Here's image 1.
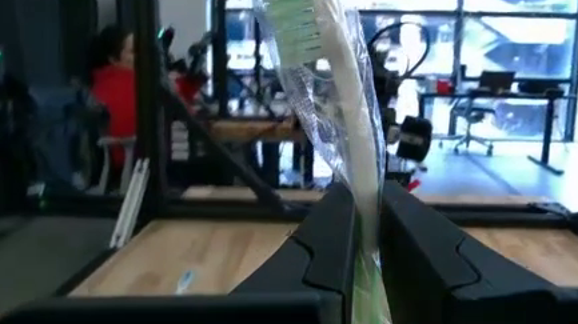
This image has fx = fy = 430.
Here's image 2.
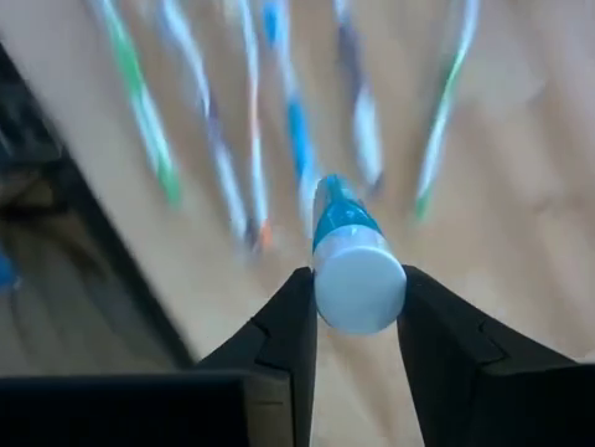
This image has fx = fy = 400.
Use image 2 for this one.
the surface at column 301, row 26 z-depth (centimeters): 27.4
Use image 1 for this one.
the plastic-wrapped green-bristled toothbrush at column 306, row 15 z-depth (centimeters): 12.2
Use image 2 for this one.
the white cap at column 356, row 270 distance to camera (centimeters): 9.3
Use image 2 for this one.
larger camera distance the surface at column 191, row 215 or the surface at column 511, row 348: surface at column 191, row 215
